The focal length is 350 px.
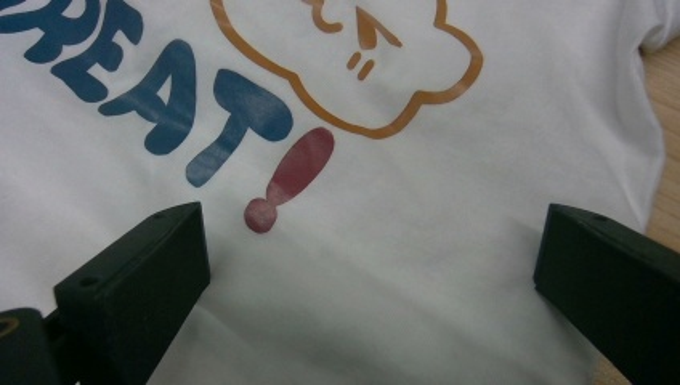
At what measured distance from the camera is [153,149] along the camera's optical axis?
4.51 inches

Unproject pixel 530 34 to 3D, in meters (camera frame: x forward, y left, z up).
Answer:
(0.132, -0.073, 0.060)

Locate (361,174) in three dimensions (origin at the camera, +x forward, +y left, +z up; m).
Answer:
(0.123, -0.008, 0.006)

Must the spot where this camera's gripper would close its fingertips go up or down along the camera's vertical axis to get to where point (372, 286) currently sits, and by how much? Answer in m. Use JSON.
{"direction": "down", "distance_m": 0.023}

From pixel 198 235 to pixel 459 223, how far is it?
0.08 meters

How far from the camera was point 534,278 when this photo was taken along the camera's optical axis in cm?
9.2

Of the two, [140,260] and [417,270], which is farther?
[417,270]

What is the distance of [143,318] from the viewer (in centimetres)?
6.7

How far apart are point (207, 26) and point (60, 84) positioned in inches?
2.54

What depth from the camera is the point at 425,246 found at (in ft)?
0.39

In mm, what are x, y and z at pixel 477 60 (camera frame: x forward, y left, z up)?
(132, -52, 50)

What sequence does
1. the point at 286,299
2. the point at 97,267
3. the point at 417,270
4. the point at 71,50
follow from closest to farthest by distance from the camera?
the point at 97,267
the point at 286,299
the point at 417,270
the point at 71,50

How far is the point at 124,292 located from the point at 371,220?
2.57 inches

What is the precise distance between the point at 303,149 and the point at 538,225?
0.262 feet

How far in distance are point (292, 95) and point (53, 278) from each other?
0.10 metres

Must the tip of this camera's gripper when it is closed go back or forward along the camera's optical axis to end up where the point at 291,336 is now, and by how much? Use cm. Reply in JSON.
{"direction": "back", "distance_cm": 2.0}

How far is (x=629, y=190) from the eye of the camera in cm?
10.2

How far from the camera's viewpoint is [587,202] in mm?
96

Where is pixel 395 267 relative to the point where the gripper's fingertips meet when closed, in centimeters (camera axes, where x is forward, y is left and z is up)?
(0.4, -1.0, -1.9)

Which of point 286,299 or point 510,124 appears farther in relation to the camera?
point 510,124

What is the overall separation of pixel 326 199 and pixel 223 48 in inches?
3.05

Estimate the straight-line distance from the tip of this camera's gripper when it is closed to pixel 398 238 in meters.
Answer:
0.02

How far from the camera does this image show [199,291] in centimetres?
8.8

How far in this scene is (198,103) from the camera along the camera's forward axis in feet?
0.44

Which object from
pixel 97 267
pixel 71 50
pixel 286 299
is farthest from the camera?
pixel 71 50

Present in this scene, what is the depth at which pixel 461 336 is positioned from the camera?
0.11 m
